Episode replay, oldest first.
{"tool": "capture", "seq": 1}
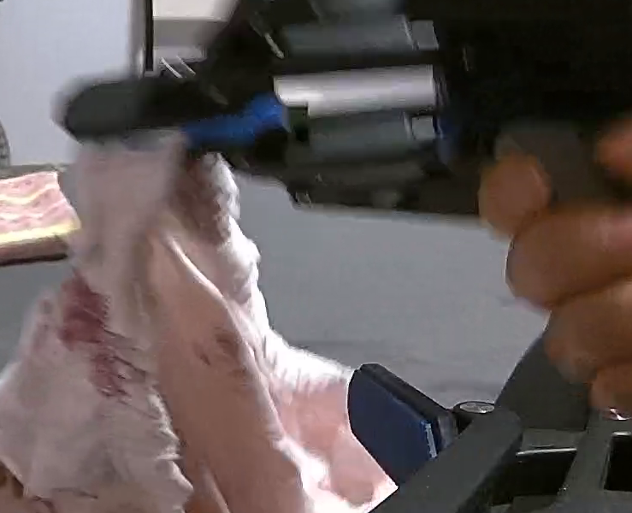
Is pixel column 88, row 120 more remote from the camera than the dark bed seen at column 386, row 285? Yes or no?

No.

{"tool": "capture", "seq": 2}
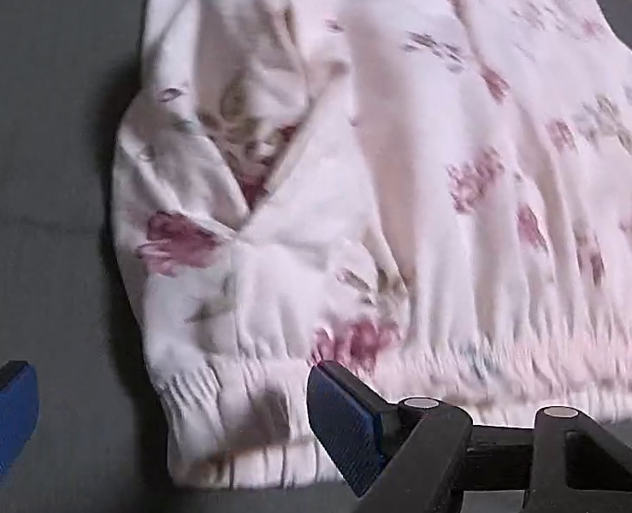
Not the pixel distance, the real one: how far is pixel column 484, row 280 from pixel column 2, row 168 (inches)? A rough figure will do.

7 in.

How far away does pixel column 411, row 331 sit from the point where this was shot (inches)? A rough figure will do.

9 in.

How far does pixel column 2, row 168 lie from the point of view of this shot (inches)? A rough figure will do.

8 in.

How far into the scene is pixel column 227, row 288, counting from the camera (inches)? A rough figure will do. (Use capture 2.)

7 in.

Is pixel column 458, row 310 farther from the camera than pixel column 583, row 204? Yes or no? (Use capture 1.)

Yes.

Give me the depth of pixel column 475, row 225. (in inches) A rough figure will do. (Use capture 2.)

10 in.

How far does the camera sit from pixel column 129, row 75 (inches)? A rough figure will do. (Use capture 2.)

10 in.

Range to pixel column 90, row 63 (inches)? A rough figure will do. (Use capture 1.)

75 in.

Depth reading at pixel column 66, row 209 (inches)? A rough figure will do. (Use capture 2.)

8 in.

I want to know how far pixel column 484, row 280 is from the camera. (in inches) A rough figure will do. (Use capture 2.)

10 in.

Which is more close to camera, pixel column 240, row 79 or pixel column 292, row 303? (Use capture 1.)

Pixel column 240, row 79.

